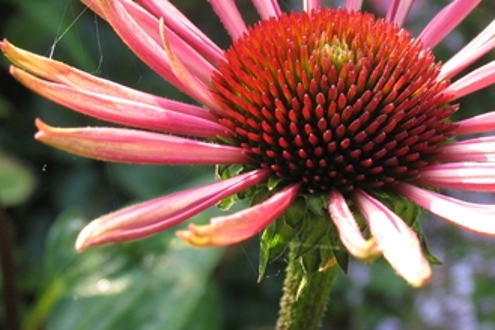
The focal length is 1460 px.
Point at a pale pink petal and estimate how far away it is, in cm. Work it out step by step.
Position in the image: (119, 109)
Edges: (9, 73), (227, 131)
Apparent span = sqrt((227 - 9)**2 + (131 - 73)**2) = 226 px
True span ~ 3.1 cm
Depth = focal length * true span / apparent span = 1460 * 3.1 / 226 = 20.0 cm
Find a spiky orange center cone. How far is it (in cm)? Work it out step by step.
Position in the image: (334, 100)
Edges: (217, 76), (452, 124)
Apparent span = sqrt((452 - 217)**2 + (124 - 76)**2) = 240 px
True span ~ 3.6 cm
Depth = focal length * true span / apparent span = 1460 * 3.6 / 240 = 21.9 cm
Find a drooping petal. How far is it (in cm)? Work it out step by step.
Position in the image: (109, 91)
Edges: (0, 45), (226, 130)
Apparent span = sqrt((226 - 0)**2 + (130 - 45)**2) = 241 px
True span ~ 3.2 cm
Depth = focal length * true span / apparent span = 1460 * 3.2 / 241 = 19.4 cm
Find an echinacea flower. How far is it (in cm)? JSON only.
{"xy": [318, 91], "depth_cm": 22.4}
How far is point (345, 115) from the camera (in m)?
0.220
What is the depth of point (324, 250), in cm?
20.1
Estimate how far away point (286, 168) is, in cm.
21.0
